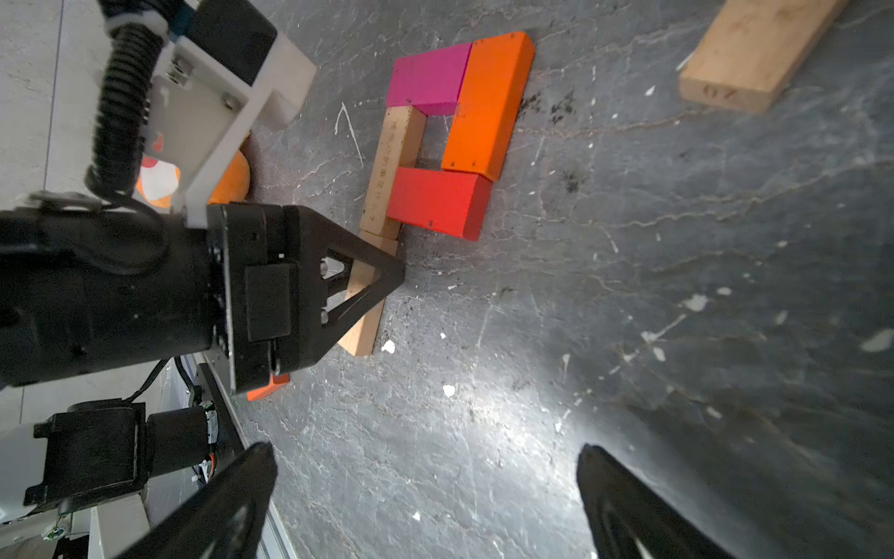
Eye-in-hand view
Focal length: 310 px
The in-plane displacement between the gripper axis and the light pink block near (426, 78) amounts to four millimetres left and one hundred four millimetres up.
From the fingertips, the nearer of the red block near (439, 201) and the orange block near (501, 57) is the red block.
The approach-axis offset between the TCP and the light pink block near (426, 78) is one hundred fifty-one millimetres.
